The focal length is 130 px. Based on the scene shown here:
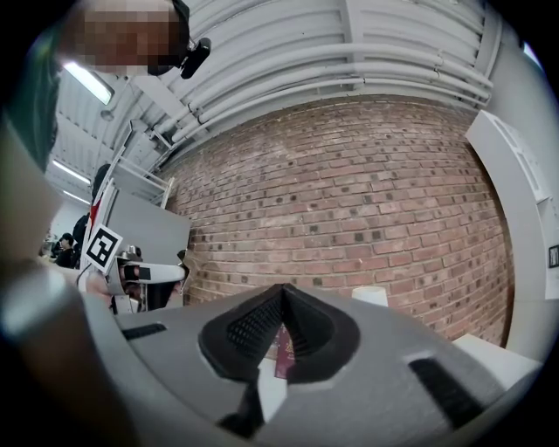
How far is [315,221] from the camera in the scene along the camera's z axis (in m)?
0.606

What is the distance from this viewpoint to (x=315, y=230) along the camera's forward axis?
1.944 feet

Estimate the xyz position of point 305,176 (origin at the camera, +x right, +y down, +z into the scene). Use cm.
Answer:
(13.0, -23.7, 69.9)

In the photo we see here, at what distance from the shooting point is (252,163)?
87.1cm

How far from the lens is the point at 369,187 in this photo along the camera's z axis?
56.6 cm

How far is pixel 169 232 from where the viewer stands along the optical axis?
63.4 centimetres

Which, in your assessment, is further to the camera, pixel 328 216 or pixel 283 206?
pixel 283 206

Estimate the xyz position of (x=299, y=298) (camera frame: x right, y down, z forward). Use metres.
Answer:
(0.012, 0.054, 0.083)

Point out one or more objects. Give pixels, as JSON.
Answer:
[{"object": "maroon book", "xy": [284, 354]}]

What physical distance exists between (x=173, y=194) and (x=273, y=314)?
5.351 feet

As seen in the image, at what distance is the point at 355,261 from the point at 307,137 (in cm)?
79.4

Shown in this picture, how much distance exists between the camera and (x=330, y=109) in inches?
32.19

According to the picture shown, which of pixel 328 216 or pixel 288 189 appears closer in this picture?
pixel 328 216

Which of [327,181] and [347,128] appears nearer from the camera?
[327,181]

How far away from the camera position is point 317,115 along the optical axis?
834mm

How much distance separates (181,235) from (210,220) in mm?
213

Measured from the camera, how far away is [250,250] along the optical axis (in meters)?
0.672

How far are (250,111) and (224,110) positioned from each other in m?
0.284
